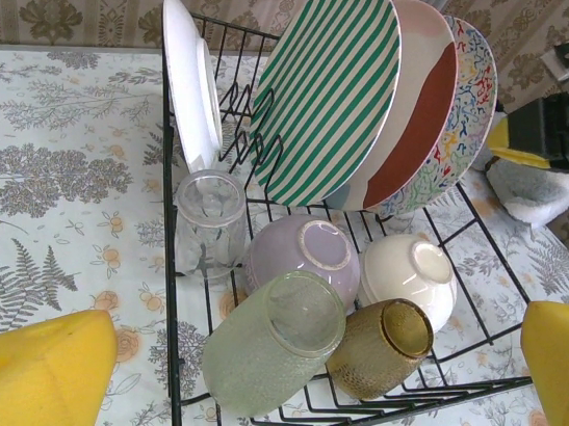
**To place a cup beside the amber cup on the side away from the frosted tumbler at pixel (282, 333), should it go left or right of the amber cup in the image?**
right

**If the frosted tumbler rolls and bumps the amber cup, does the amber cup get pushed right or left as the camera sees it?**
right

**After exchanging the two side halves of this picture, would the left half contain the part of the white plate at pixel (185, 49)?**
no

